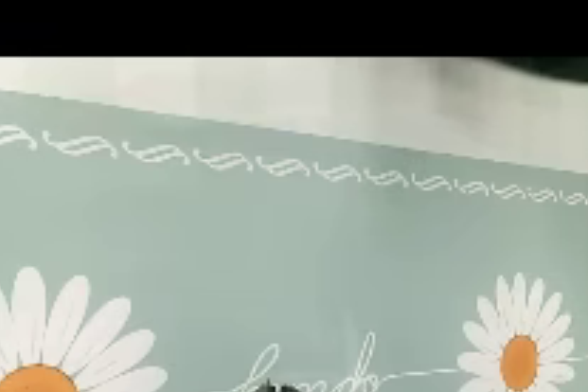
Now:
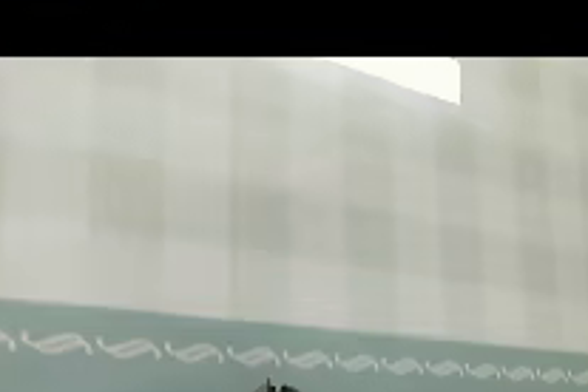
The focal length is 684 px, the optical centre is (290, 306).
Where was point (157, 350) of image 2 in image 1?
[114, 149]
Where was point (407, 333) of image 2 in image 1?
[392, 142]
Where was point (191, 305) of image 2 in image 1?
[152, 100]
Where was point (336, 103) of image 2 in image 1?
out of view
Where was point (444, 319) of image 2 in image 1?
[432, 128]
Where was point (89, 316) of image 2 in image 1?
[34, 108]
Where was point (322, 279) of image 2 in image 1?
[300, 77]
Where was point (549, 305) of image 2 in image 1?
[545, 117]
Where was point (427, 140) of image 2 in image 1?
out of view
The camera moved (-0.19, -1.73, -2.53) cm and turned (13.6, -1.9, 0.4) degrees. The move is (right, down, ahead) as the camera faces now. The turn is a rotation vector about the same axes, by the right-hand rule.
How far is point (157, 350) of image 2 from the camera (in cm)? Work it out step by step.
Match in image 1: (114, 149)
Lens distortion: small
Without the rotation = (114, 149) rotated by (-13.6, 1.9, -0.4) degrees = (142, 316)
Shift in y = 316 - 350 = -34 px
Pixels from centre = 316 - 306 = 10 px
Depth = (focal length · move down - pixels from centre · move ahead) / shift = (684 · (-1.73) - 10 · (-2.53)) / (-34) = (-1183.32 - (-25.3)) / (-34) = -1158.02 / (-34) = 34.1 cm
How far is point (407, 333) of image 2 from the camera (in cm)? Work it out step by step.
Match in image 1: (392, 142)
Lens distortion: small
Without the rotation = (392, 142) rotated by (-13.6, 1.9, -0.4) degrees = (412, 306)
Shift in y = 306 - 333 = -27 px
Pixels from centre = 306 - 306 = 0 px
Depth = (focal length · move down - pixels from centre · move ahead) / shift = (684 · (-1.73) - 0 · (-2.53)) / (-27) = (-1183.32 - 0) / (-27) = -1183.32 / (-27) = 43.8 cm
